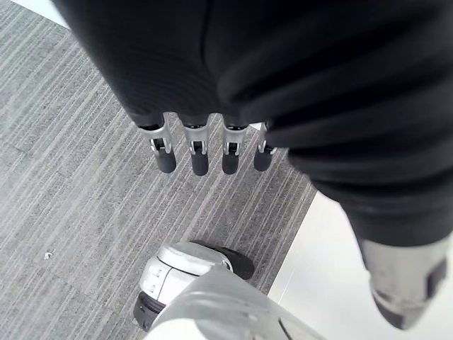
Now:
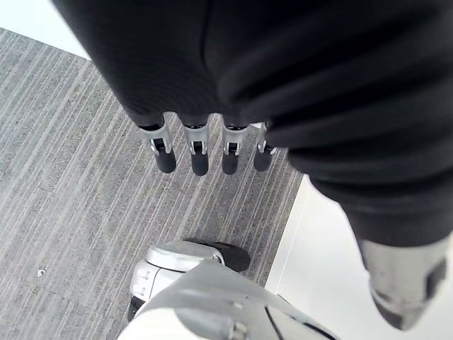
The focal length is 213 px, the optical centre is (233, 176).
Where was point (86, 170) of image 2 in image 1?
[105, 161]
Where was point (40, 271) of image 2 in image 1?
[47, 254]
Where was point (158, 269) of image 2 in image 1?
[169, 268]
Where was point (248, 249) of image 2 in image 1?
[253, 259]
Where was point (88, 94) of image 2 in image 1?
hidden
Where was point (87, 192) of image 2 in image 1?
[103, 182]
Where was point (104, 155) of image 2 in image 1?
[124, 149]
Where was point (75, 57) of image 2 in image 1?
hidden
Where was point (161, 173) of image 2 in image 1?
[176, 173]
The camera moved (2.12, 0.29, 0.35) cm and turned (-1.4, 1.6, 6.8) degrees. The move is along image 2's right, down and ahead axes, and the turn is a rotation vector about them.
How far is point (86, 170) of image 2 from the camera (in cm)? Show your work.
Same point in image 1: (105, 161)
Lens distortion: small
With the camera's turn undone = (105, 161) rotated by (1.4, -1.6, -6.8) degrees = (95, 171)
Shift in x = 95 − 86 = 9 px, too small to triangulate
Depth ≈ 55.2 cm
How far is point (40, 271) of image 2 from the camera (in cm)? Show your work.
Same point in image 1: (47, 254)
Lens distortion: small
With the camera's turn undone = (47, 254) rotated by (1.4, -1.6, -6.8) degrees = (49, 272)
Shift in x = 49 − 40 = 9 px, too small to triangulate
Depth ≈ 51.8 cm
